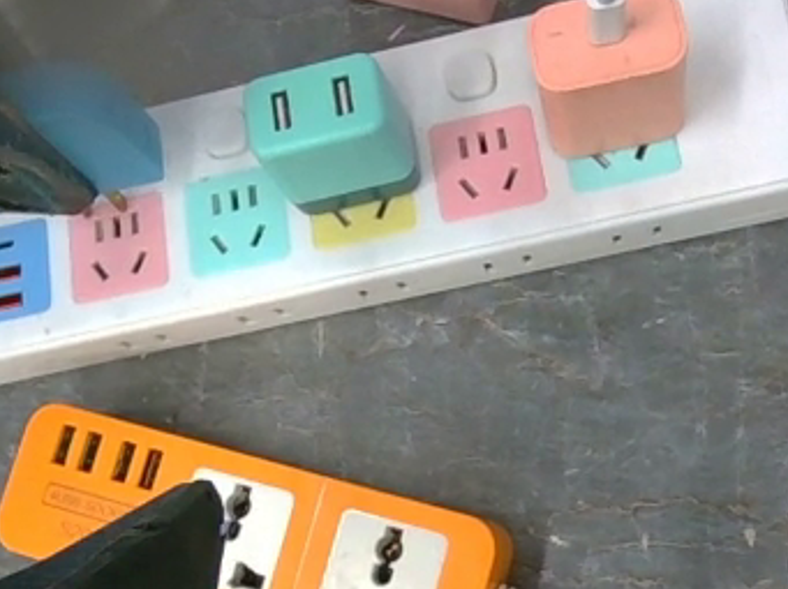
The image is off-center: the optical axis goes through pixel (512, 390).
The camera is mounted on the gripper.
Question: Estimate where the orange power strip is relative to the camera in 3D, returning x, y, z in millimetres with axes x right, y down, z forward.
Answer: -44, 53, 293

